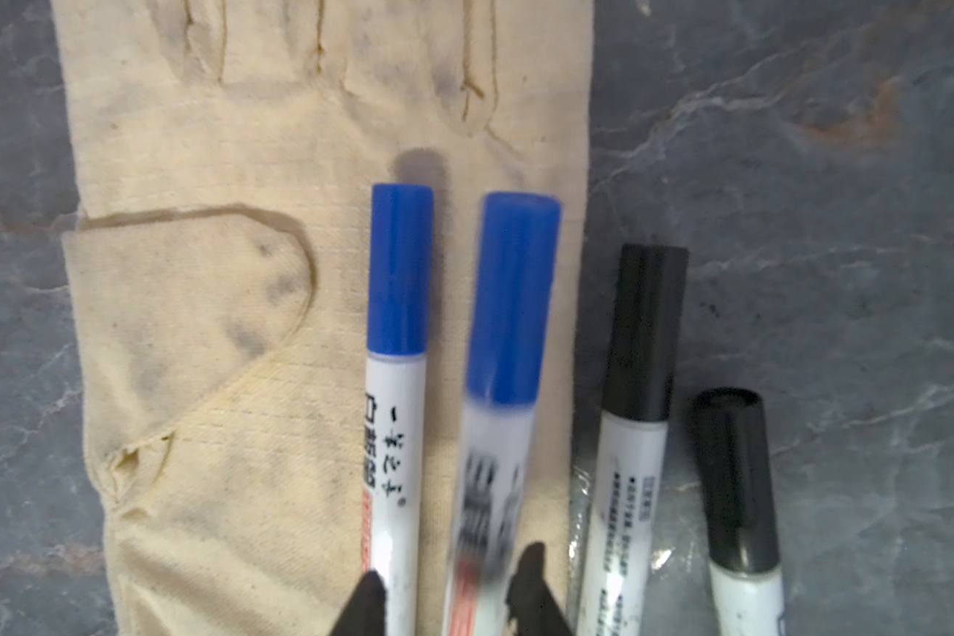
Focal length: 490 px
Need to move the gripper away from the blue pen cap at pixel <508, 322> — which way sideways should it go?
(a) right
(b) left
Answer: (b)
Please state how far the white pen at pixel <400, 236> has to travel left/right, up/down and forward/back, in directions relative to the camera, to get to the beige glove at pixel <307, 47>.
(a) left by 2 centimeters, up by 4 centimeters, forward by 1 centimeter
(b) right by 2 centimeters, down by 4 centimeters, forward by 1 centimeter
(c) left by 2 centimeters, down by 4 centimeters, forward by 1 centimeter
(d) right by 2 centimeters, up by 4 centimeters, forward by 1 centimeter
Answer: (a)
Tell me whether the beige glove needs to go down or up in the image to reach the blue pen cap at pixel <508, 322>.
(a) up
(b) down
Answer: (b)
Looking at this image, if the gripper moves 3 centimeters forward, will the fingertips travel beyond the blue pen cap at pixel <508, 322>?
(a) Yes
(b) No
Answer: (a)
